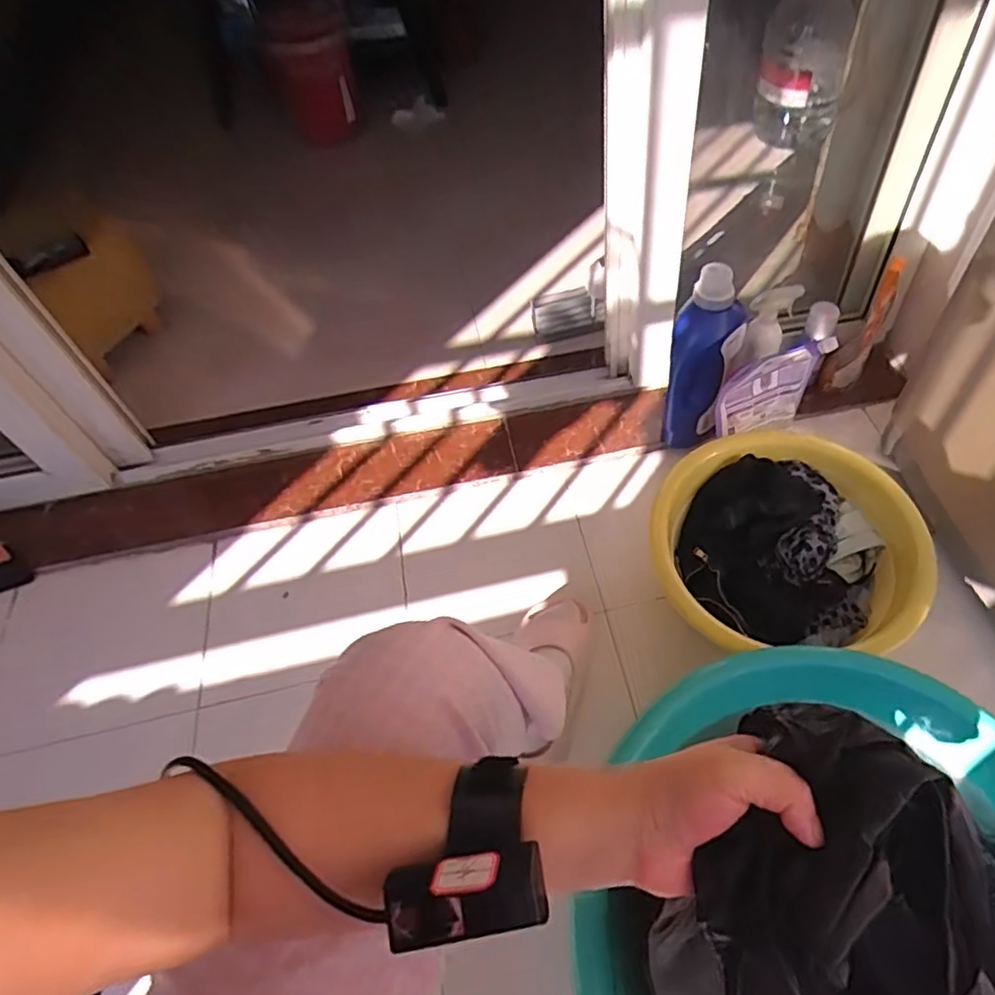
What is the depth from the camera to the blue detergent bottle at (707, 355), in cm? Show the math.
Opposite edges: (729, 265), (666, 446)
Real span across the line of sight ≈ 31.7 cm
Apparent span = √((729 - 666)² + (446 - 265)²) = 192 px
Focal length ≈ 650 px
Distance = focal length · real span / apparent span = 650 · 31.7 / 192 = 107.3 cm
